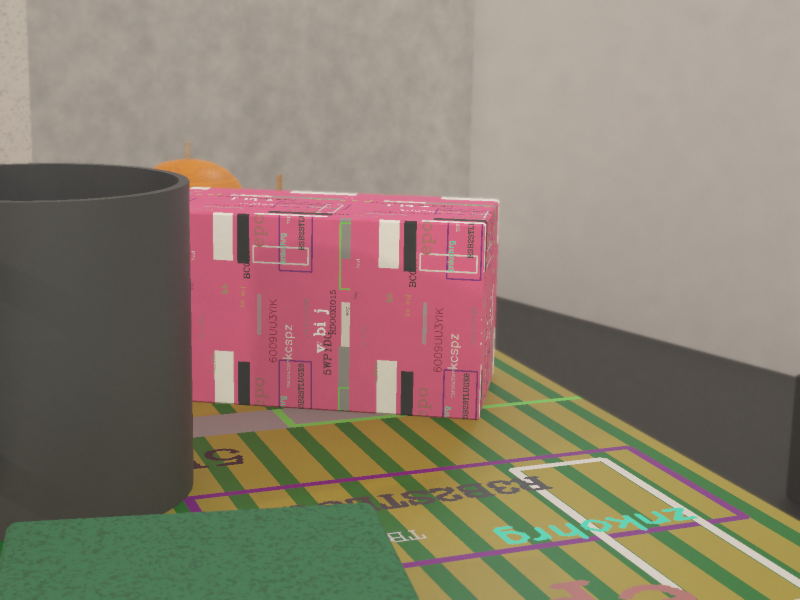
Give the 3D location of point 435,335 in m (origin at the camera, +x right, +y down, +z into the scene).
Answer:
(0.013, 0.013, 0.494)

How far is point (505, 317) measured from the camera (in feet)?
13.892

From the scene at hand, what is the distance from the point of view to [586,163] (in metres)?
4.138

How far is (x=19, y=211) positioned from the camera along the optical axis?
36.0 cm

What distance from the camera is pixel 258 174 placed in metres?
4.051

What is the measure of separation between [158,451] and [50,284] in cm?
6.3

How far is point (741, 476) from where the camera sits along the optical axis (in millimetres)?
2842

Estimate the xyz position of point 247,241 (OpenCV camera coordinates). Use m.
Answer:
(-0.056, -0.022, 0.497)

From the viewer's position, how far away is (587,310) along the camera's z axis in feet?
13.812

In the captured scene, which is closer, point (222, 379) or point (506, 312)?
point (222, 379)

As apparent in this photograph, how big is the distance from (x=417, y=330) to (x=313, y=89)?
12.114ft

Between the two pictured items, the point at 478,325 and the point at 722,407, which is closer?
the point at 478,325

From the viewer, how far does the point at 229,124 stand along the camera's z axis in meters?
3.957

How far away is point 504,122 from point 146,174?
4.032 metres

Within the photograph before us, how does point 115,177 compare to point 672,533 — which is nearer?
point 672,533

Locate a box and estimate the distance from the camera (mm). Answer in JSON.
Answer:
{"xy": [343, 301], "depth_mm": 496}

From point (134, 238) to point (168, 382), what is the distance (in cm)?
4.7

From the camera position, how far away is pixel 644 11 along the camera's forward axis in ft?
12.743
